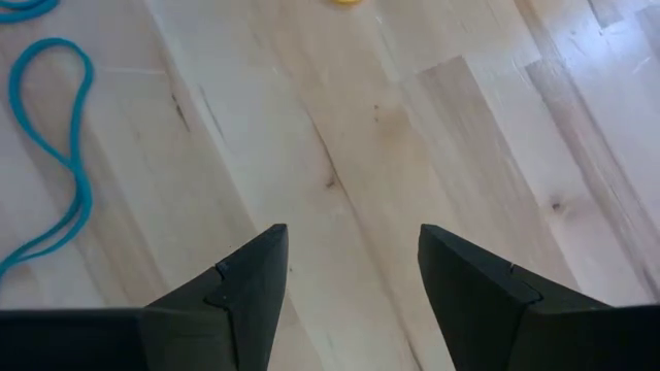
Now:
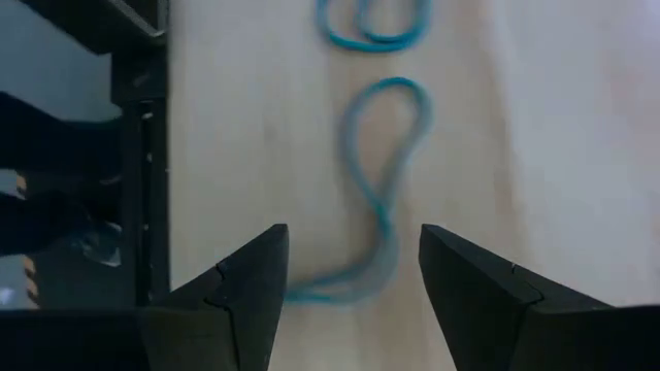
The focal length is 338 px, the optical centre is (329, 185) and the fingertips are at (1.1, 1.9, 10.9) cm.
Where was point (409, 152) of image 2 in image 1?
[84, 103]
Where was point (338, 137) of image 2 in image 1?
[10, 108]
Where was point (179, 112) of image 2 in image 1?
out of view
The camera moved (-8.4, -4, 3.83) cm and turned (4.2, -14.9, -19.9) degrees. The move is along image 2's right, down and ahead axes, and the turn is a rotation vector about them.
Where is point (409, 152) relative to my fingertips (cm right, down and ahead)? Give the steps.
Same point in image 1: (84, 103)
Lens distortion: small
Corrected for the turn = (84, 103) rotated by (-4.2, 14.9, 19.9) degrees = (232, 83)
Parallax in x = 232 - 409 = -177 px
Pixels from centre = 232 - 329 = -97 px
Depth = (focal length * move right - pixels from centre * move ahead) / parallax = (338 * (-8.4) - (-97) * 3.83) / (-177) = (-2839.2 - (-371.51)) / (-177) = -2467.69 / (-177) = 13.9 cm
Right of the camera = (x - centre x) * depth / focal length = (409 - 329) * 13.9 / 338 = 3.3 cm
Down from the camera = (y - centre y) * depth / focal length = (152 - 185) * 13.9 / 338 = -1.4 cm
Offset = (right, down, depth) - fingertips = (3.3, -1.4, 13.9) - (1.1, 1.9, 10.9) = (2.2, -3.3, 3.0) cm
Between the fingers? no
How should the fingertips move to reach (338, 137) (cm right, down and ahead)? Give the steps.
Same point in image 1: (10, 108)
Lens distortion: small
Corrected for the turn = (10, 108) rotated by (-4.2, 14.9, 19.9) degrees = (180, 72)
Parallax in x = 180 - 338 = -158 px
Pixels from centre = 180 - 329 = -149 px
Depth = (focal length * move right - pixels from centre * move ahead) / parallax = (338 * (-8.4) - (-149) * 3.83) / (-158) = (-2839.2 - (-570.67)) / (-158) = -2268.53 / (-158) = 14.4 cm
Right of the camera = (x - centre x) * depth / focal length = (338 - 329) * 14.4 / 338 = 0.4 cm
Down from the camera = (y - centre y) * depth / focal length = (137 - 185) * 14.4 / 338 = -2.0 cm
Offset = (right, down, depth) - fingertips = (0.4, -2.0, 14.4) - (1.1, 1.9, 10.9) = (-0.7, -3.9, 3.5) cm
Between the fingers? no
